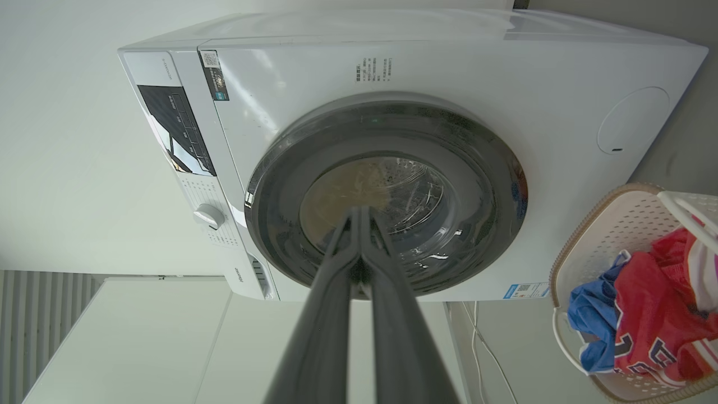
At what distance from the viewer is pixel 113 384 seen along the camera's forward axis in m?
1.12

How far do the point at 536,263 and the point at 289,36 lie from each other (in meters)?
0.68

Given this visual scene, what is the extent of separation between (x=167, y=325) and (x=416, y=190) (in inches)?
58.34

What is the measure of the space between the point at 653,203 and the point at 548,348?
22.61 inches

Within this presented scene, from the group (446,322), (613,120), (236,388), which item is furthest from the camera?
(446,322)

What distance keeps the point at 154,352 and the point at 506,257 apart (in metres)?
1.52

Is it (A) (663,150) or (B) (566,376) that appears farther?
(B) (566,376)

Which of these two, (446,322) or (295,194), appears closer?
(295,194)

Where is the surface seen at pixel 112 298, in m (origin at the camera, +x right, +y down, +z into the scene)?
(-1.364, 0.558, 1.502)

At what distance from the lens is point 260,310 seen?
1.42 m

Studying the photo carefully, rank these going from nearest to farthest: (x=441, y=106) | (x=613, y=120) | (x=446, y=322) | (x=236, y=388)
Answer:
(x=441, y=106) < (x=613, y=120) < (x=236, y=388) < (x=446, y=322)

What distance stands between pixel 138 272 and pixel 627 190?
2155mm

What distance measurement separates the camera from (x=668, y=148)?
440 millimetres

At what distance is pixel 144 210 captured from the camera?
4.300 feet

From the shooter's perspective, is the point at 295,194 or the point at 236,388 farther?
the point at 236,388

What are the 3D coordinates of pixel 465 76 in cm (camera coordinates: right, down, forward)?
(14.6, -16.6, 37.2)

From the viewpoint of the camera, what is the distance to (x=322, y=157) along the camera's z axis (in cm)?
40.8

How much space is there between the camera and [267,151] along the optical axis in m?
0.40

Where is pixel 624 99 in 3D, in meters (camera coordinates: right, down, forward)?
(0.397, -0.148, 0.394)

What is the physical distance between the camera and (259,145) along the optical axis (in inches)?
17.21

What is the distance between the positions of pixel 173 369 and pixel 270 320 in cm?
43.7

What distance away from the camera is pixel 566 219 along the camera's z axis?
544 mm

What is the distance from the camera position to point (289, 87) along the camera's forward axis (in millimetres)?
380
